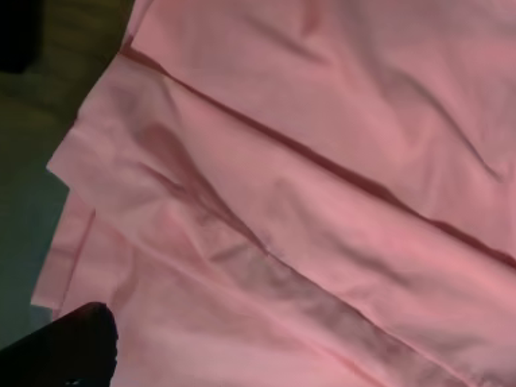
[request] how far is the pink cloth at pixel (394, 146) off the gripper centerline, left or right?
[reply] Right 1.8 in
[request] Project the fingertip-to-pink cloth vector onto the approach axis: how long is it?
[reply] 6.5 in
